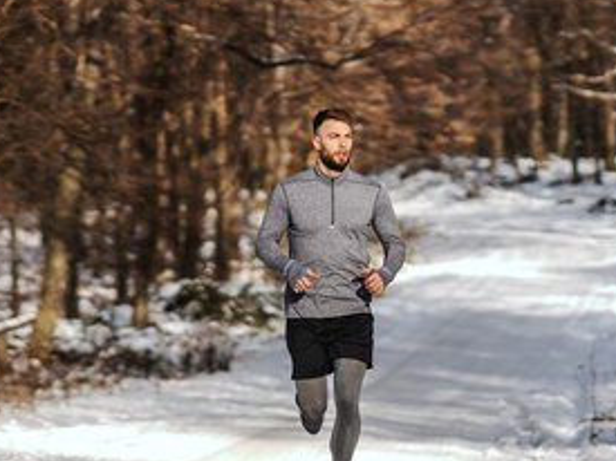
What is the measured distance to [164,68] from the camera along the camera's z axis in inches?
1521

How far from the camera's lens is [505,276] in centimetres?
5993

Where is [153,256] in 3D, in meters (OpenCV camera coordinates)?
(-2.68, 0.45, 42.84)

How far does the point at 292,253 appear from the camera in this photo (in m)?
13.7

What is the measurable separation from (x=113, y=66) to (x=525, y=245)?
142 ft

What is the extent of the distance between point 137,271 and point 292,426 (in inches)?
727

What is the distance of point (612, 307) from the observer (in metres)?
46.2

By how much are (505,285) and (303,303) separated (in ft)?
140

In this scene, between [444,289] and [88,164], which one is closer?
[88,164]

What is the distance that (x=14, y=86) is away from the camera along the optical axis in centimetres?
2969

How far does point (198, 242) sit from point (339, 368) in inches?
1494

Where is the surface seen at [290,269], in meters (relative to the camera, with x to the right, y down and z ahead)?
(-0.09, 0.21, 13.02)

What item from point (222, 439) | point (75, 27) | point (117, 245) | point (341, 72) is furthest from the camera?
point (341, 72)

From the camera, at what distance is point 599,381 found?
29.1 meters

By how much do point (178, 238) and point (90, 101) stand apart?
11729 mm

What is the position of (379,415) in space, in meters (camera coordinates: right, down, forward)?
(0.71, 1.84, 24.61)

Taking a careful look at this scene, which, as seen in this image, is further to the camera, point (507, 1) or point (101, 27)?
point (507, 1)

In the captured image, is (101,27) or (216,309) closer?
(101,27)

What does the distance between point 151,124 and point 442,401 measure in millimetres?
11133

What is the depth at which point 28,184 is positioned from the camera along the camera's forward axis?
32.2m

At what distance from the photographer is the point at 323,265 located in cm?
1337

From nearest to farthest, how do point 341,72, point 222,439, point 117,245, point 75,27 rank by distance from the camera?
point 222,439, point 75,27, point 117,245, point 341,72

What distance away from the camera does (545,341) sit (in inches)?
1494
